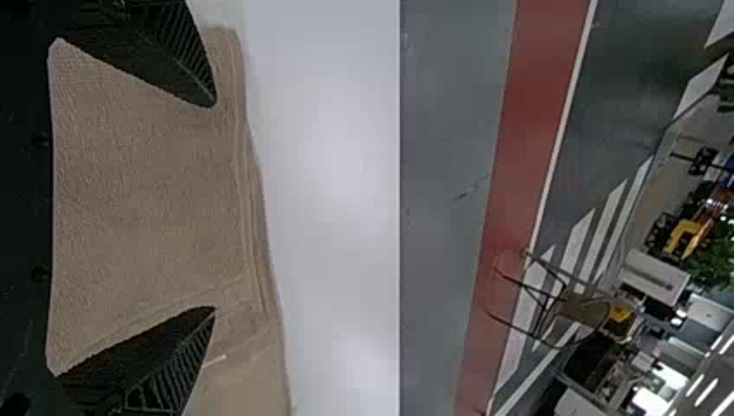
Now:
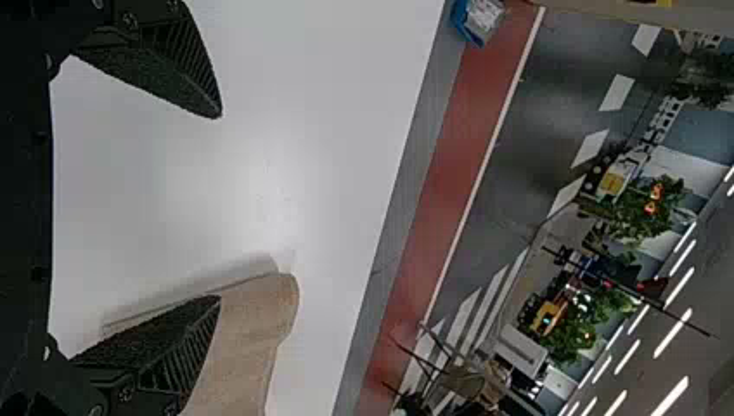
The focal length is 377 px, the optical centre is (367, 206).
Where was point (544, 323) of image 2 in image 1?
[682, 244]
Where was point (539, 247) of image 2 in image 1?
[666, 154]
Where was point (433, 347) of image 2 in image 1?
[546, 276]
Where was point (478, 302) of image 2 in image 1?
[593, 227]
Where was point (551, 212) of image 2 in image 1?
[679, 110]
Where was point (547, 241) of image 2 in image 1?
[678, 146]
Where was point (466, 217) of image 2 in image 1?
[565, 125]
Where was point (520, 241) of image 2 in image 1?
[639, 152]
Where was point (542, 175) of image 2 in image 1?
[662, 63]
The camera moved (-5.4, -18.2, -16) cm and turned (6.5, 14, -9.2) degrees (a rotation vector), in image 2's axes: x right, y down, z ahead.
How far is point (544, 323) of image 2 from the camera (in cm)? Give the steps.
Match in image 1: (682, 244)
Lens distortion: small
With the camera's turn undone = (682, 244) rotated by (-6.5, -14, 9.2) degrees = (544, 316)
Shift in y = 316 - 323 = -7 px, too small to triangulate
Depth by eye ≈ 858.9 cm
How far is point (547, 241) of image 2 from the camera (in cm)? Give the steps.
Match in image 1: (678, 146)
Lens distortion: small
With the camera's turn undone = (678, 146) rotated by (-6.5, -14, 9.2) degrees = (548, 231)
Shift in y = 231 - 241 = -10 px
Pixels from centre = 231 - 206 = 25 px
Depth = (focal length · move down - pixels from centre · move ahead) / shift = (377 · (-18.2) - 25 · (-16)) / (-10) = (-6861.4 - (-400)) / (-10) = -6461.4 / (-10) = 646.1 cm
